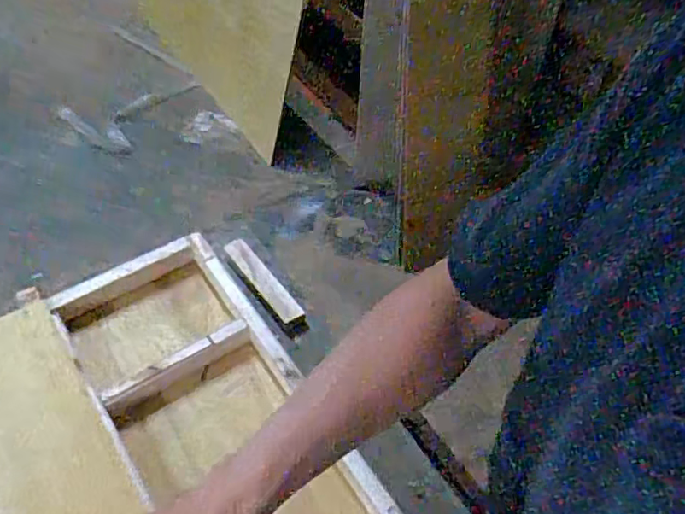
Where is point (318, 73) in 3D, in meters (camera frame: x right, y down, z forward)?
(-0.024, -0.183, 0.588)

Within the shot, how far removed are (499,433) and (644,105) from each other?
10.72 inches

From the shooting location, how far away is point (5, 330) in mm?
635

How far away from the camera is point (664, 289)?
0.422m

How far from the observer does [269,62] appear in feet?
1.902

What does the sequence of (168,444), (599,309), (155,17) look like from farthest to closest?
(168,444) > (155,17) > (599,309)

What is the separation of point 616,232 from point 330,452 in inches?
10.47

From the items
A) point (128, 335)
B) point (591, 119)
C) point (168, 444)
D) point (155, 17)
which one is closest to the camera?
point (591, 119)

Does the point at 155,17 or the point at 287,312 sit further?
the point at 287,312

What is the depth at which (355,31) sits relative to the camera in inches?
21.02

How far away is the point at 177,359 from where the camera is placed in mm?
635

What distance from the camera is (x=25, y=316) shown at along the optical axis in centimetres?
64.5

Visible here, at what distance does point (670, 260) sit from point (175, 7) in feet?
1.410

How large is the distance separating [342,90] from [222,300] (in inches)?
11.07

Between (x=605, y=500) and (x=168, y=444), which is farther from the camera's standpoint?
(x=168, y=444)

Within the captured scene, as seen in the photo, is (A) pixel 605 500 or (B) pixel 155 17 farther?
(B) pixel 155 17

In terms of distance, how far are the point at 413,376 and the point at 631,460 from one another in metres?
0.166

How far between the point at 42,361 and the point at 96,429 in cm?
11.6

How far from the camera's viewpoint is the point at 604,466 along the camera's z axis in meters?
0.435

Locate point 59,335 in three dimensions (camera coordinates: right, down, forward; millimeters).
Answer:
(-311, 87, 650)

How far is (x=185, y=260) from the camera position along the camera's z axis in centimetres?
71.6

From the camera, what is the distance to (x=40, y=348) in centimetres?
63.7

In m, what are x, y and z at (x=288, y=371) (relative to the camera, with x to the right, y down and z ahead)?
(-0.057, 0.121, 0.623)
